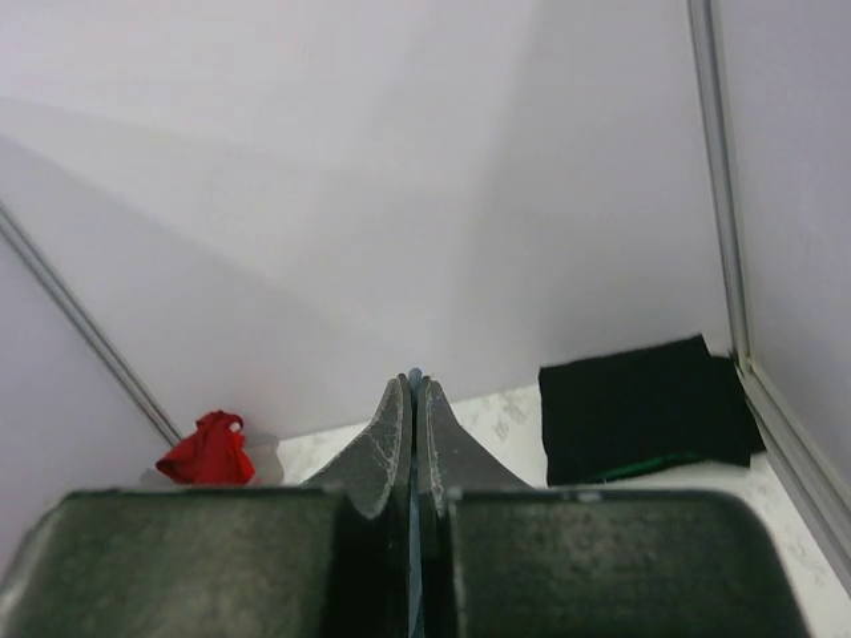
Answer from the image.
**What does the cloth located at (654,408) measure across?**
around 0.285 m

